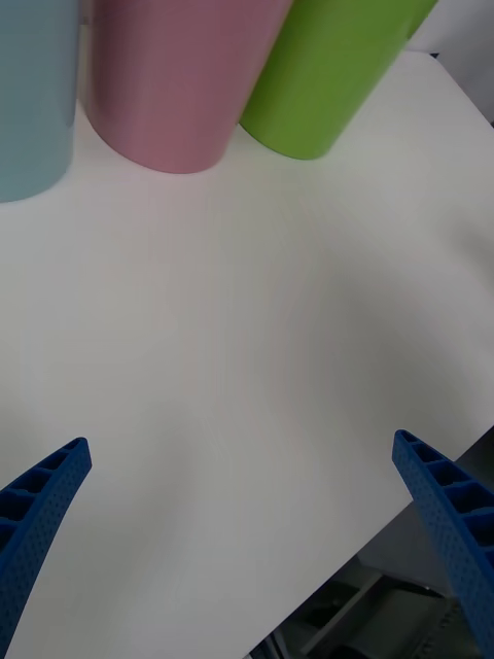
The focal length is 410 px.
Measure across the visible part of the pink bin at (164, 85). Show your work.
Real size ≈ 15.0 cm
Edges: (89, 86), (252, 86)
Size in pixels = 252 − 89 = 163 px
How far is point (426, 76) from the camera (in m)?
0.76
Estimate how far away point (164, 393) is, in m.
0.31
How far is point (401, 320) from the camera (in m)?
0.44
